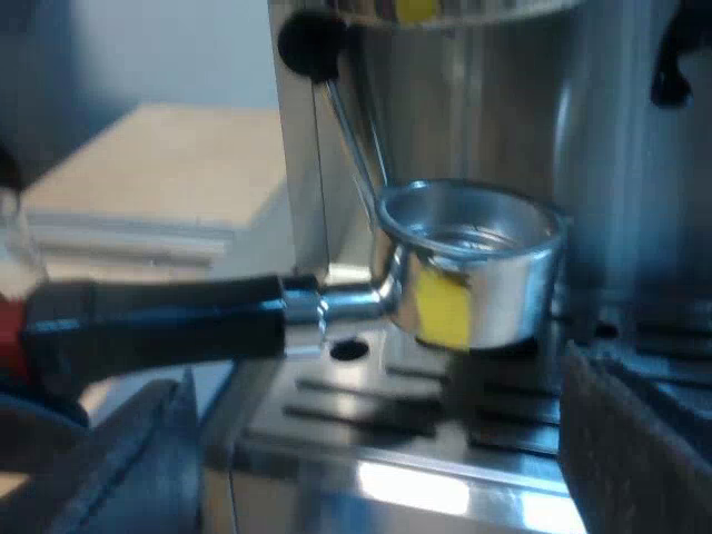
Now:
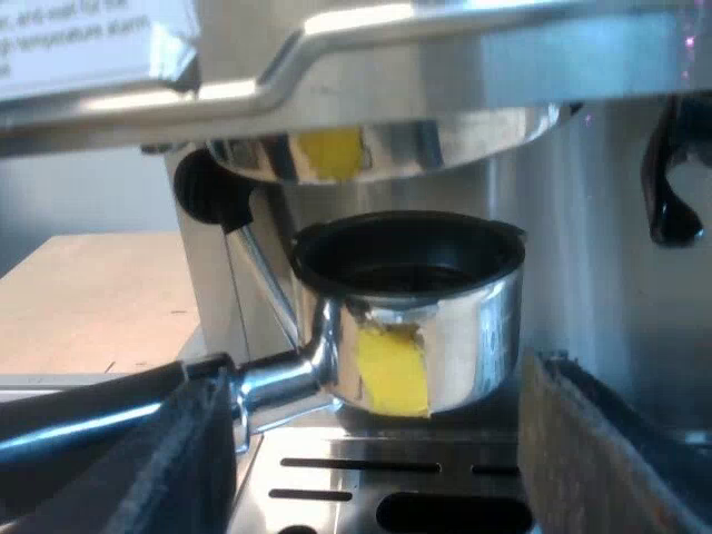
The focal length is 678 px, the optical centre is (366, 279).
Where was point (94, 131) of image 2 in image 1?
out of view
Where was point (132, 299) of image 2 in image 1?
[218, 166]
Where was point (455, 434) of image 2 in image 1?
hidden
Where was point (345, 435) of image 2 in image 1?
hidden
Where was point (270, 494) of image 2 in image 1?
hidden
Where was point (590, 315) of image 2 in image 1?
[613, 183]
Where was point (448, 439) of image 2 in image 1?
hidden
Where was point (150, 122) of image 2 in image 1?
out of view
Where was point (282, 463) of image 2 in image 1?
hidden
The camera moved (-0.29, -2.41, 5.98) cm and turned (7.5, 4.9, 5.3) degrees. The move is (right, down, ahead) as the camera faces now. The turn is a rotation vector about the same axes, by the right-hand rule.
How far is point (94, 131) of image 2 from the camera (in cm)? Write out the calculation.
Match in image 1: out of view, so can't triangulate
Estimated depth ≈ 12.1 cm
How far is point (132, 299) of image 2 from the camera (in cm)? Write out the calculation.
Match in image 1: (218, 166)
Lens distortion: small
With the camera's turn undone = (218, 166) rotated by (-7.5, -4.9, -5.3) degrees = (152, 271)
Shift in y = 271 - 299 = -28 px
Pixels from centre = 271 - 279 = -8 px
Depth = (focal length × move down - pixels from centre × move ahead) / shift = (678 × (-2.41) - (-8) × 5.98) / (-28) = (-1633.98 - (-47.84)) / (-28) = -1586.14 / (-28) = 56.6 cm
